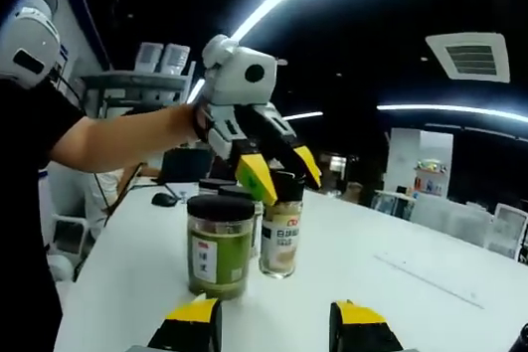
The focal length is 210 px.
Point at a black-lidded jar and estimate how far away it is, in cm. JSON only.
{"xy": [219, 246], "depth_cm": 22.1}
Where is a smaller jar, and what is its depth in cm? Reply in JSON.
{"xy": [281, 236], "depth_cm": 19.5}
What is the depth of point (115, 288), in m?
0.201
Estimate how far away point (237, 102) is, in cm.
21.5
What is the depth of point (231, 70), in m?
0.178
